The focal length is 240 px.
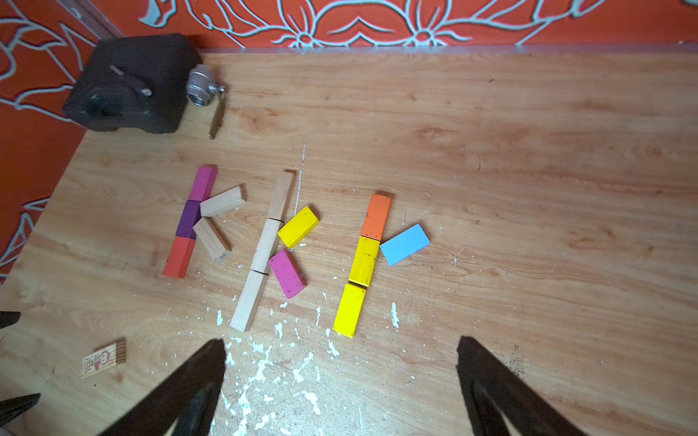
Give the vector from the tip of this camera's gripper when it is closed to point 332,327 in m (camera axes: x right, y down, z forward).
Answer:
(-0.013, 0.095, 0.235)

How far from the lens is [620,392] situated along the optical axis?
255 mm

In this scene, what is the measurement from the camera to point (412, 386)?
0.958 feet

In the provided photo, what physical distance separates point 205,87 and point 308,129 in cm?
23.0

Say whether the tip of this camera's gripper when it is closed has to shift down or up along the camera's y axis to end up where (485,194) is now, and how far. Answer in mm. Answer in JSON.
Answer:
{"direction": "up", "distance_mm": 74}

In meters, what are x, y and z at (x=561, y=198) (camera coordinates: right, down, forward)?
(0.290, -0.017, 0.321)

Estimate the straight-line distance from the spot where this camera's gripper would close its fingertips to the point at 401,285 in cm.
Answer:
25.0

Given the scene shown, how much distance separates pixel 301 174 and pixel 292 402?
0.995 ft

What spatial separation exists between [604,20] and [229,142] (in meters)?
0.631

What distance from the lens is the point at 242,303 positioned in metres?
0.349

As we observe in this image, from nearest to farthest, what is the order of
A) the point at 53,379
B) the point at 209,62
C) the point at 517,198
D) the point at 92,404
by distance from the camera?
the point at 517,198 < the point at 92,404 < the point at 53,379 < the point at 209,62

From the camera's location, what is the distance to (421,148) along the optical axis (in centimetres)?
38.2

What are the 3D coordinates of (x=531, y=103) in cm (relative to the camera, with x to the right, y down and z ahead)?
(28.8, -15.3, 36.8)

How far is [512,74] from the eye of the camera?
39.0cm

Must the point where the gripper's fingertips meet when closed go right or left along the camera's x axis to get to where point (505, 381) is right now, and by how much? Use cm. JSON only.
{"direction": "right", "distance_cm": 4.7}

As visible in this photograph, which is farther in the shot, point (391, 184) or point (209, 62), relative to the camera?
point (209, 62)

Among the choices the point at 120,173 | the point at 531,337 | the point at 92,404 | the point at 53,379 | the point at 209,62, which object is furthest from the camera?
the point at 209,62

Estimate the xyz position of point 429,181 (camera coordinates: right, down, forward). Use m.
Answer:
(0.132, -0.044, 0.364)

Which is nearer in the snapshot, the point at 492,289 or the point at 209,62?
the point at 492,289

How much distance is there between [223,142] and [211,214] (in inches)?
5.54

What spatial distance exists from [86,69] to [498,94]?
31.68 inches

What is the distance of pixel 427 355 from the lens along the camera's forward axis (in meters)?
0.298

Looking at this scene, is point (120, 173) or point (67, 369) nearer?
point (67, 369)

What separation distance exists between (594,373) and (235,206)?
20.07 inches

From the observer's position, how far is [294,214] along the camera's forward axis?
15.42 inches

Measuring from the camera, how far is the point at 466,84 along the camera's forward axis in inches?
15.78

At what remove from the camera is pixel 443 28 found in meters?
0.425
